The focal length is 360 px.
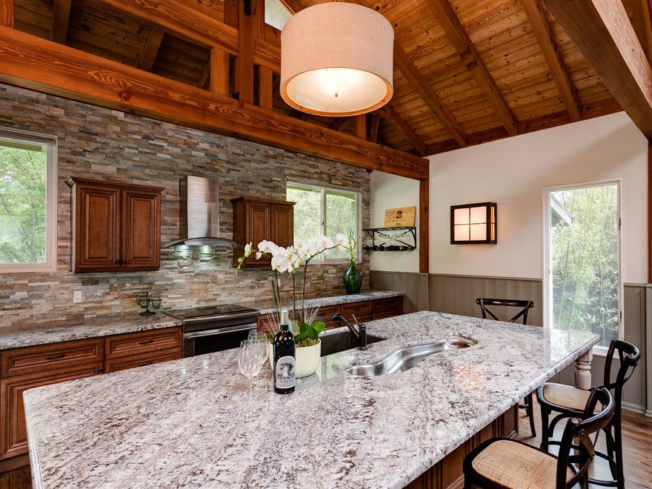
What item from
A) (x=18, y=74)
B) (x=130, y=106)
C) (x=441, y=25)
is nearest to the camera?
(x=18, y=74)

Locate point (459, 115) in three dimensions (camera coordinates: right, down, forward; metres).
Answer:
(1.66, -1.59, 4.50)

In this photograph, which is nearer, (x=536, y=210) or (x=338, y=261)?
(x=536, y=210)

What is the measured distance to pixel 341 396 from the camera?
1.43 meters

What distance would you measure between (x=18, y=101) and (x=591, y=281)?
5.54 meters

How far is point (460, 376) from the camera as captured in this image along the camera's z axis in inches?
65.8

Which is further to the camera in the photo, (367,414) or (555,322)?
(555,322)

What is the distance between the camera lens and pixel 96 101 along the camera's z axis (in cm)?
244

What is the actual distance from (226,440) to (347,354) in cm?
102

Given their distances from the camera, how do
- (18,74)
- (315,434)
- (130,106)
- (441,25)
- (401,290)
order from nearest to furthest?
(315,434)
(18,74)
(130,106)
(441,25)
(401,290)

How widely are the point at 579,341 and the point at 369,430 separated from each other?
6.35ft

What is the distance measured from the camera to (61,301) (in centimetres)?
320

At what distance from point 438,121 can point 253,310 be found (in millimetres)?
3318

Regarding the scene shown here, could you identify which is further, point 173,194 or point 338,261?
point 338,261

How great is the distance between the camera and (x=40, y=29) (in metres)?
3.11

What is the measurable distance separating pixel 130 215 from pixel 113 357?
1.23m

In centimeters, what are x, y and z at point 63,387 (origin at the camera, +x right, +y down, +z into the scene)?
(-110, 60, 153)

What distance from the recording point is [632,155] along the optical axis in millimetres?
3449

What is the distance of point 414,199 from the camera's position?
537cm

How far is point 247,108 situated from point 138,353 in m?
2.21

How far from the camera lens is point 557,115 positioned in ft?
12.9

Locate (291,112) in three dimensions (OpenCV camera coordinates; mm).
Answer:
(-474, -1823, 5017)

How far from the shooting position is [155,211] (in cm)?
345
